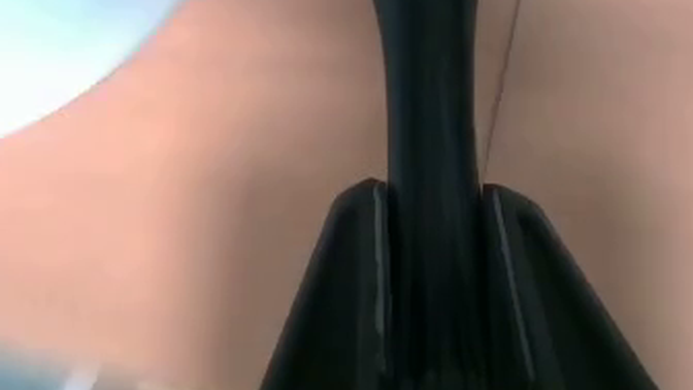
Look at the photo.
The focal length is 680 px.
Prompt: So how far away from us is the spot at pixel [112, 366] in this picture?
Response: 15.0cm, roughly.

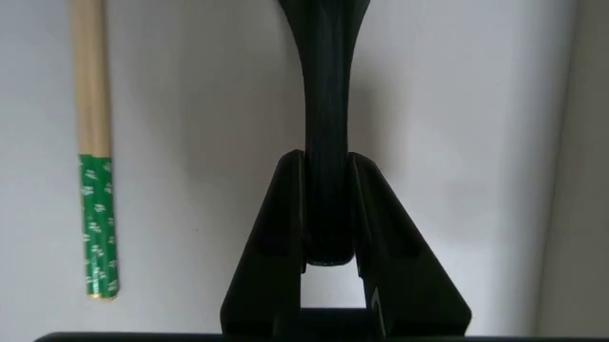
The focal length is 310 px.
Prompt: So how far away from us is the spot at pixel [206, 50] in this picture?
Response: 13.3cm, roughly.

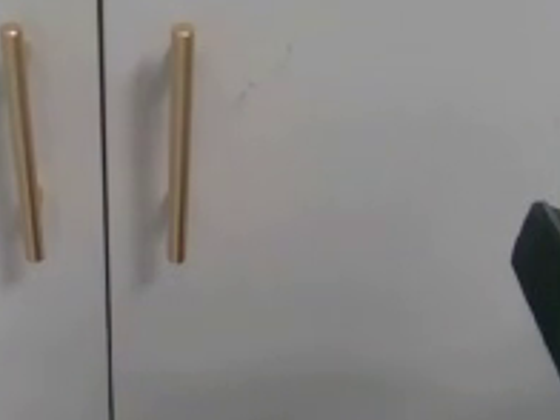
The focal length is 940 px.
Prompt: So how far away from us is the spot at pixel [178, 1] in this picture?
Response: 39.2cm, roughly.

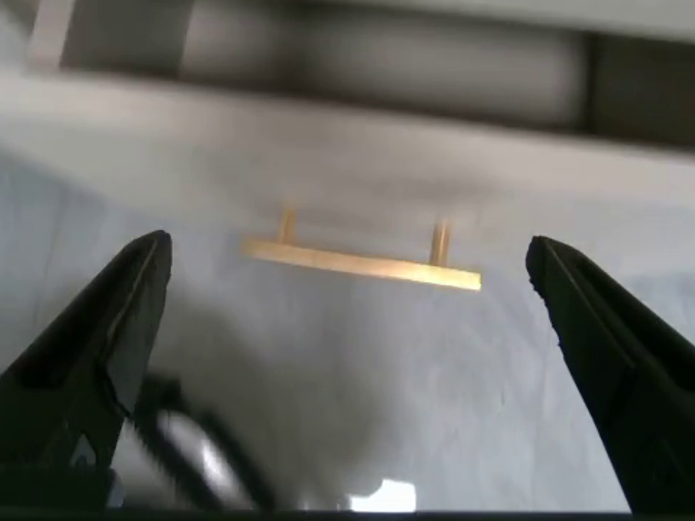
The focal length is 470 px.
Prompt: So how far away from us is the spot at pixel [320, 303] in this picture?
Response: 67.5cm, roughly.

